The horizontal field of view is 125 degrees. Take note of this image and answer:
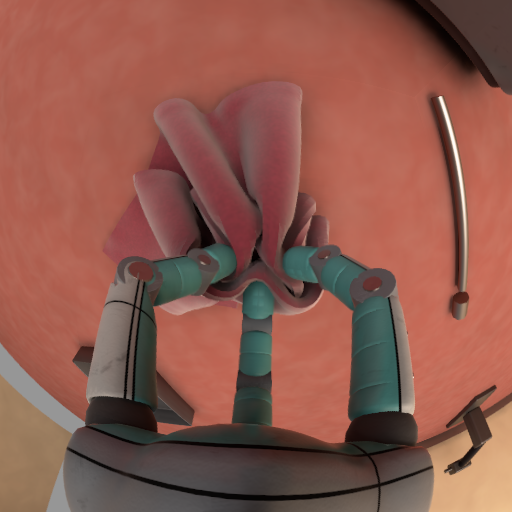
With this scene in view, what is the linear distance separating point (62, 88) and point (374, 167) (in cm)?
36.6

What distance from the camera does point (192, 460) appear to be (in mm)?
20

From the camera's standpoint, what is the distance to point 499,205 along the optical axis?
20.0cm

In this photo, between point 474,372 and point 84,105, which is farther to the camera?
point 474,372

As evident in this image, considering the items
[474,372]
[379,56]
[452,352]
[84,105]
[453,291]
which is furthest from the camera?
[474,372]

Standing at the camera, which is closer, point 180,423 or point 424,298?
point 424,298

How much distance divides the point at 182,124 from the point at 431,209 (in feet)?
0.890

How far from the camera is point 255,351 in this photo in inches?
4.50

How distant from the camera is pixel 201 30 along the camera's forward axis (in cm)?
14.2

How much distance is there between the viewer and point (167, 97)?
0.177 metres

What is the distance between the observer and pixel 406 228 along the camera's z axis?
23.2cm

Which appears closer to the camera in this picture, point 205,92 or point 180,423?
point 205,92

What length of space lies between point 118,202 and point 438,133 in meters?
0.365

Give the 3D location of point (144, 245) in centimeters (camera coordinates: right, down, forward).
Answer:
(-13.0, -1.2, 25.3)

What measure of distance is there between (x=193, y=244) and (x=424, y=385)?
63.8cm

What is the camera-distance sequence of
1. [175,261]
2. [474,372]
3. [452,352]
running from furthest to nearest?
[474,372] > [452,352] > [175,261]

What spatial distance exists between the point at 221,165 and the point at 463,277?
344 mm

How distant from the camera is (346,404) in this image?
443 millimetres

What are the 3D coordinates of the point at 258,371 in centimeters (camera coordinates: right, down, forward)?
(0.1, 5.8, 10.9)

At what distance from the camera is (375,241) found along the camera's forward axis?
242 mm

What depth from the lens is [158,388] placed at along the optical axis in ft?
1.233

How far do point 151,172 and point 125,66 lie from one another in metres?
0.130

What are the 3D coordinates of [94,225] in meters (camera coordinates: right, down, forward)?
(-0.204, -0.038, 0.246)
